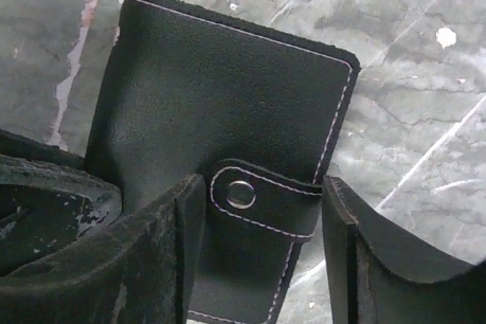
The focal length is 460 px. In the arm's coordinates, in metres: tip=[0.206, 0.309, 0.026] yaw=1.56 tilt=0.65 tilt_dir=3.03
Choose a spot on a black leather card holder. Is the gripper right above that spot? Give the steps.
Black leather card holder: pixel (223, 101)
Spot straight below the gripper: (262, 185)
Error right in the image: about -0.012 m
Error up in the image: about 0.028 m
Image right, in the arm's axes = (cos(yaw), sin(yaw)) = (cos(1.56), sin(1.56)) = (0.011, 1.000)
Image up, in the arm's axes = (-sin(yaw), cos(yaw)) = (-1.000, 0.011)
Move = error right * image right + error up * image up = -0.012 * (0.011, 1.000) + 0.028 * (-1.000, 0.011) = (-0.028, -0.012) m
Goal = tip + move = (0.206, 0.309) + (-0.028, -0.012) = (0.178, 0.297) m
Length of the move = sqrt((-0.028)^2 + (-0.012)^2) = 0.030 m
Lined up (within 0.02 m)? 0.030 >= 0.02, so no
